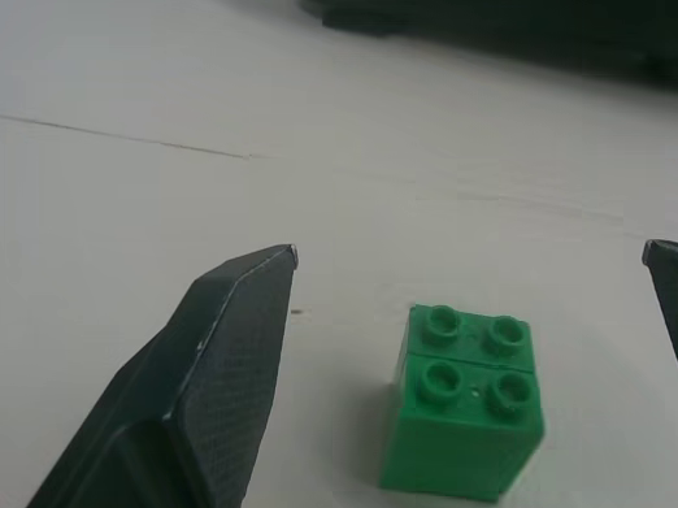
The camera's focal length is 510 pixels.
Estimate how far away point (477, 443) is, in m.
0.110
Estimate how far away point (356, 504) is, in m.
0.119
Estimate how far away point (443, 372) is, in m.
0.112
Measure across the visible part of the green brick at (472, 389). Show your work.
Physical span ≈ 4.4 cm
Edges: (455, 496), (484, 316)
Span in pixels = √((484 − 455)² + (496 − 316)²) = 182 px
